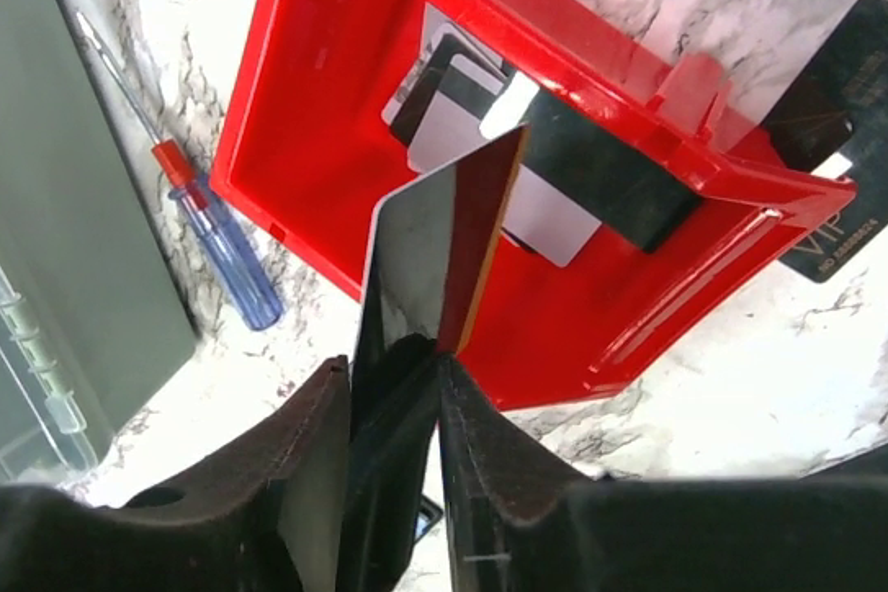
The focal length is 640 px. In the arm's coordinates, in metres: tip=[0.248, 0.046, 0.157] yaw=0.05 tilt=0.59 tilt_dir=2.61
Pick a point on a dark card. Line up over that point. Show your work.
Dark card: pixel (874, 66)
Going straight down, the gripper lands at: (473, 287)
Offset right in the image ~ 0.085 m
Offset up in the image ~ 0.048 m
Image right, in the arm's axes = (cos(yaw), sin(yaw)) = (cos(0.05), sin(0.05)) = (0.999, 0.050)
Image up, in the arm's axes = (-sin(yaw), cos(yaw)) = (-0.050, 0.999)
Move = offset right * image right + offset up * image up = 0.085 * (0.999, 0.050) + 0.048 * (-0.050, 0.999) = (0.083, 0.052) m
Target = tip + move = (0.248, 0.046) + (0.083, 0.052) = (0.331, 0.098) m
Distance to move = sqrt(0.083**2 + 0.052**2) = 0.098 m
Lined up already (within 0.02 m)? 0.098 >= 0.02, so no
